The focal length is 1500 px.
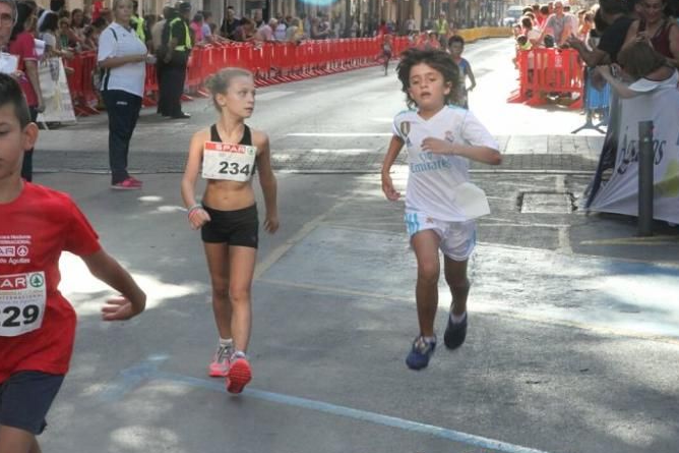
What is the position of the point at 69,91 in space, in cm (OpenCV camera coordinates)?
(-410, -206, 2278)

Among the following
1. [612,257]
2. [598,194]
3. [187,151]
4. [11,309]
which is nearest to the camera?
[11,309]

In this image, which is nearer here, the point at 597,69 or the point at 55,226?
the point at 55,226

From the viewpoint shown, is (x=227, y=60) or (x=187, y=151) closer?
(x=187, y=151)

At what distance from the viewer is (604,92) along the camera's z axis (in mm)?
22672

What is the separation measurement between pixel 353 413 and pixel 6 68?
2.61 metres

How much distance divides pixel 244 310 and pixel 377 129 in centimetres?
1499

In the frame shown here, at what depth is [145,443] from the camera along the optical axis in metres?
5.99

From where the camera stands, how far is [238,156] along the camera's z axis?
695cm

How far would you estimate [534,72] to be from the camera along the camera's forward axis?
92.9 ft

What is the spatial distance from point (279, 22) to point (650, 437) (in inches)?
1712

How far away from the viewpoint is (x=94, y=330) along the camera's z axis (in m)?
8.20

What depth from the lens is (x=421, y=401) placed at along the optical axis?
6.74m

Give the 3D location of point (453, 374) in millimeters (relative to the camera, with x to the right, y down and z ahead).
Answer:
(559, 720, 7307)

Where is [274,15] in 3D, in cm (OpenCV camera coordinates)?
(-276, -901, 6400)

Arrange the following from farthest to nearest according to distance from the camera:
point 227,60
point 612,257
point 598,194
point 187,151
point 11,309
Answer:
point 227,60 → point 187,151 → point 598,194 → point 612,257 → point 11,309

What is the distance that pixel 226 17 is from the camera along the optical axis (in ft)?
135

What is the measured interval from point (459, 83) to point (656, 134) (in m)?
5.93

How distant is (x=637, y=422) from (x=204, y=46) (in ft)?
83.2

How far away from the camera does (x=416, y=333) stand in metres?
8.24

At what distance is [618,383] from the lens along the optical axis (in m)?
7.10

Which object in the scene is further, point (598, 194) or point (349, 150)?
point (349, 150)

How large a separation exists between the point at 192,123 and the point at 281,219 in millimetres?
10487
